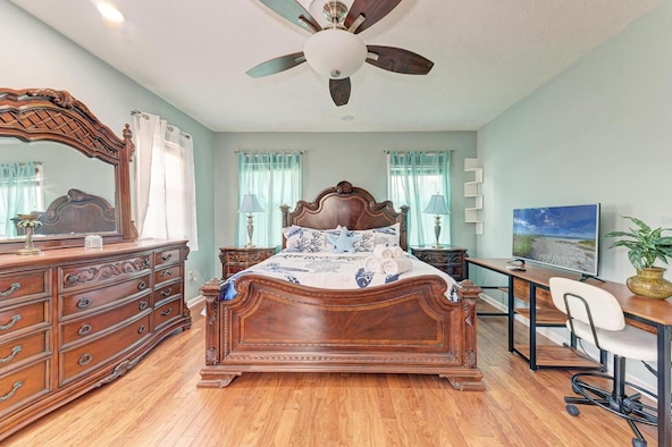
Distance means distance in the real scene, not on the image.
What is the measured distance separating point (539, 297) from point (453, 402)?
1.23m

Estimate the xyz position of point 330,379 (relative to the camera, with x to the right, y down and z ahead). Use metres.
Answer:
(-0.04, 1.19, 2.30)

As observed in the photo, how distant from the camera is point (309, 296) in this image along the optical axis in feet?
7.42

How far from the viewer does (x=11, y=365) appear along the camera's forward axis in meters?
1.63

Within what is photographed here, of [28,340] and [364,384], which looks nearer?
[28,340]

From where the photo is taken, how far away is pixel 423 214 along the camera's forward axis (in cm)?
460

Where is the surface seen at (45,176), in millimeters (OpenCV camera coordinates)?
(-2154, -352, 2229)

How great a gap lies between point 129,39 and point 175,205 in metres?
1.88

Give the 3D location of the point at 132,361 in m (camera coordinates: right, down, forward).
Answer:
(-1.61, 1.09, 2.39)

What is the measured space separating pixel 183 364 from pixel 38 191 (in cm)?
171

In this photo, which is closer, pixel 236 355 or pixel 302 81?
pixel 236 355

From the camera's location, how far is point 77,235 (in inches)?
95.9

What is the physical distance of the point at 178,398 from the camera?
2.07m

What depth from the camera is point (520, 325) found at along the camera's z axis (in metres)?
3.45

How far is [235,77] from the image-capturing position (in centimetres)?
294

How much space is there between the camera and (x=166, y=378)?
2.33 metres

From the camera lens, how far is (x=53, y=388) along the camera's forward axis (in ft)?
6.01

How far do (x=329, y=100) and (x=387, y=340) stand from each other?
2.65m

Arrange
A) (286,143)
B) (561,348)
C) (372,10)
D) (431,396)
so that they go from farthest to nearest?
(286,143), (561,348), (431,396), (372,10)

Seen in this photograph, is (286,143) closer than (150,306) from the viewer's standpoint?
No

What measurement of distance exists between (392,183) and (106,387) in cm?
395

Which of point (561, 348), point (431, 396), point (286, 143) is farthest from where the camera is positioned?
point (286, 143)

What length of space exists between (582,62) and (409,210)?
2.53m
